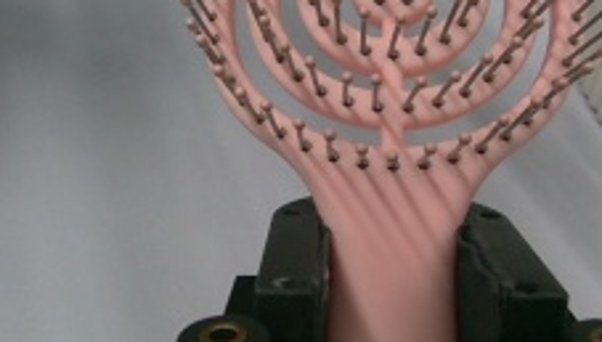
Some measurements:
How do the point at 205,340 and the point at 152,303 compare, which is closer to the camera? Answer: point at 205,340
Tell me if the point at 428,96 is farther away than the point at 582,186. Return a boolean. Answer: false
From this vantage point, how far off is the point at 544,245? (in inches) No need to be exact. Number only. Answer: 7
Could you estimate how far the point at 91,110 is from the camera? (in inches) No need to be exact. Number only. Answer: 9
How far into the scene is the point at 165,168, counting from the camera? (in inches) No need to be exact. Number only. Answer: 8
